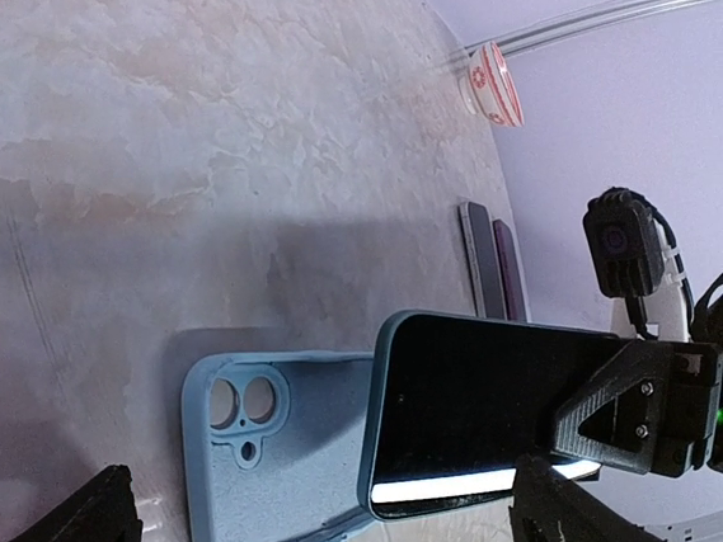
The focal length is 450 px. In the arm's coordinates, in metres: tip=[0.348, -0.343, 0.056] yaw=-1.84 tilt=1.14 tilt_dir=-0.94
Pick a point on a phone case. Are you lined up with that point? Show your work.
Phone case: at (272, 503)
Where the gripper would land if lowered vertically: (207, 476)
Gap right in the picture: about 0.036 m
Gap up in the picture: about -0.013 m
Picture right, in the arm's axes = (cos(yaw), sin(yaw)) = (cos(-1.84), sin(-1.84)) = (-0.266, -0.964)
Picture up, in the arm's axes = (-sin(yaw), cos(yaw)) = (0.964, -0.266)
Move = gap right * picture right + gap up * picture up = 0.036 * (-0.266, -0.964) + (-0.013) * (0.964, -0.266) = (-0.022, -0.031) m
New position = tip + move = (0.348, -0.343) + (-0.022, -0.031) = (0.326, -0.374) m
Length of the move = sqrt((-0.022)^2 + (-0.031)^2) = 0.038 m
Lined up (within 0.02 m)? 0.038 >= 0.02, so no
